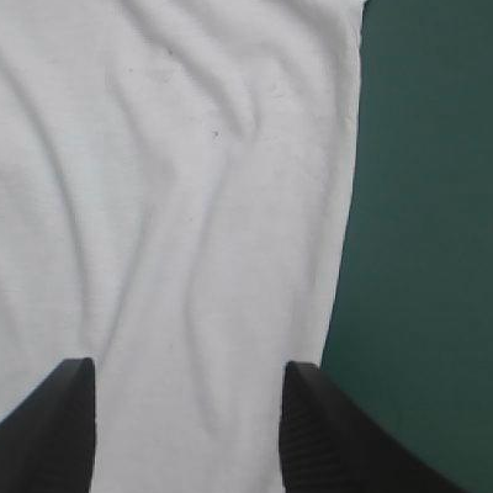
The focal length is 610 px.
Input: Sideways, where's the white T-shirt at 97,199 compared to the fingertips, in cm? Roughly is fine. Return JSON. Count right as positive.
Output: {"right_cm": -5}
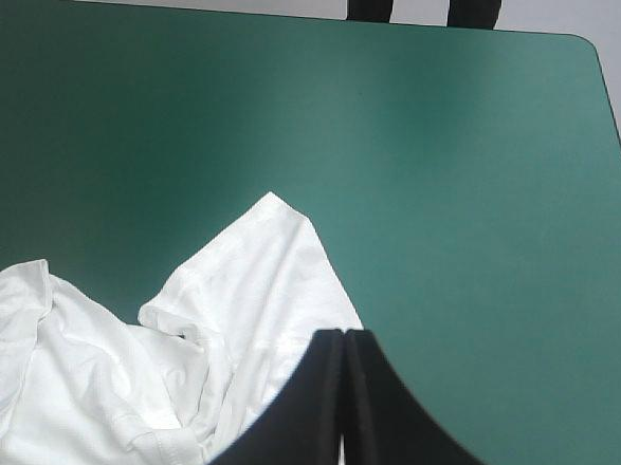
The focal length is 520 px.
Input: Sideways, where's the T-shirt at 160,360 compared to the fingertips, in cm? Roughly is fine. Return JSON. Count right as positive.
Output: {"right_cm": -16}
